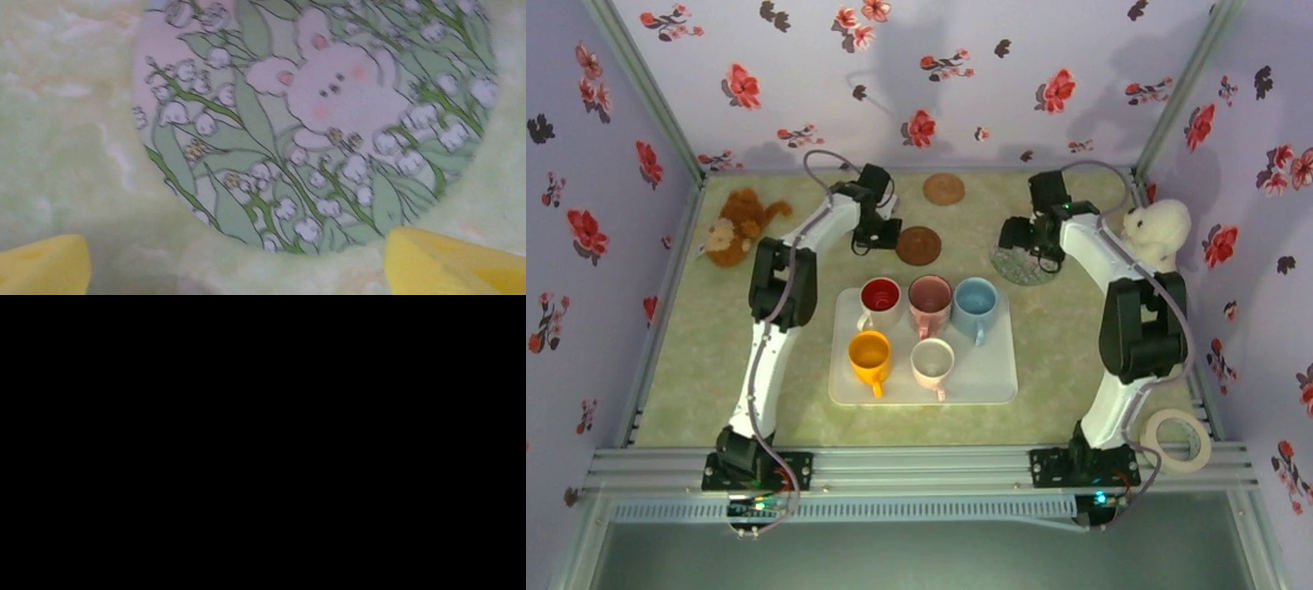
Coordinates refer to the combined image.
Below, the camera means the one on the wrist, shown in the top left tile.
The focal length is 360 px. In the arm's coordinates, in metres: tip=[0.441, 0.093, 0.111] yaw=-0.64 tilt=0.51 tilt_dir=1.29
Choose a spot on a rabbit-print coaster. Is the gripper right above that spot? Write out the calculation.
Rabbit-print coaster: pixel (316, 72)
Where the gripper would land: (271, 183)
Offset right in the image ≈ 0.025 m
Offset up in the image ≈ 0.056 m
Image right, in the arm's axes = (cos(yaw), sin(yaw)) = (cos(-0.64), sin(-0.64)) = (0.802, -0.597)
Image up, in the arm's axes = (-sin(yaw), cos(yaw)) = (0.597, 0.802)
Move = offset right * image right + offset up * image up = 0.025 * (0.802, -0.597) + 0.056 * (0.597, 0.802) = (0.053, 0.030) m
New position = tip + move = (0.441, 0.093) + (0.053, 0.030) = (0.494, 0.123) m
Distance to move = sqrt(0.053^2 + 0.030^2) = 0.061 m
Lined up (within 0.02 m)? 0.061 >= 0.02, so no
